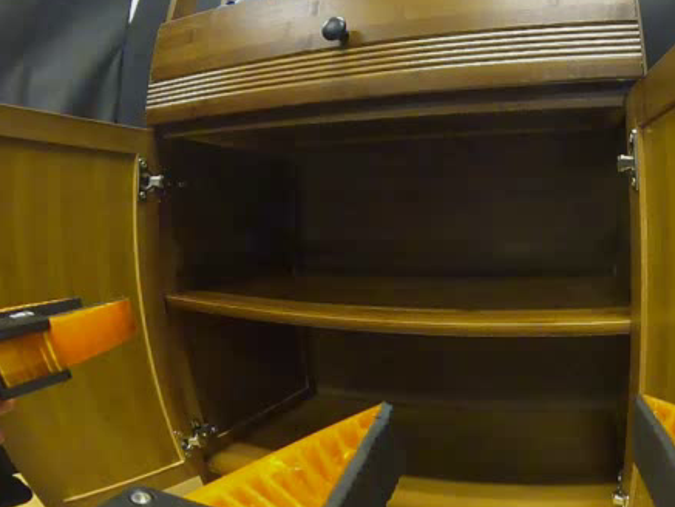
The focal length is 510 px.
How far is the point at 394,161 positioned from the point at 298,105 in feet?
1.20

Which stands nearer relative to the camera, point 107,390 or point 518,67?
point 518,67

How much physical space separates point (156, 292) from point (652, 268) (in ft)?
1.82

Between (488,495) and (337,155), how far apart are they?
0.67 m

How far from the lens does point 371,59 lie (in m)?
0.44

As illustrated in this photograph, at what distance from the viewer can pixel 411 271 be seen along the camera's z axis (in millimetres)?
830

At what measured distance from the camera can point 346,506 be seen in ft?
0.34

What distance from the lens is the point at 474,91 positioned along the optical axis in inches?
15.98

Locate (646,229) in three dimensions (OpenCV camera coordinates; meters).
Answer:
(0.232, -0.015, 0.321)

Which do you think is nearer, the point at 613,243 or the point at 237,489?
the point at 237,489

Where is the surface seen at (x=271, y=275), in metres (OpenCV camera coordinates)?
(-0.108, 0.042, 0.793)

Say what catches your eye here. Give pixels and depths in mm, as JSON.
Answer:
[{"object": "wooden shoe cabinet", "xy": [416, 73], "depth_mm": 422}]

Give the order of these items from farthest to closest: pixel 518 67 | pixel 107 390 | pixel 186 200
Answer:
pixel 186 200
pixel 107 390
pixel 518 67

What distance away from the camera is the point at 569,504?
1.613ft

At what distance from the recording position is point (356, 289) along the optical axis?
658 mm

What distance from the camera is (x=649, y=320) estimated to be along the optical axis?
12.67 inches

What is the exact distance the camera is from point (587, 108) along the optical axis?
38.4 centimetres

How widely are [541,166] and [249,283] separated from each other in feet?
1.61
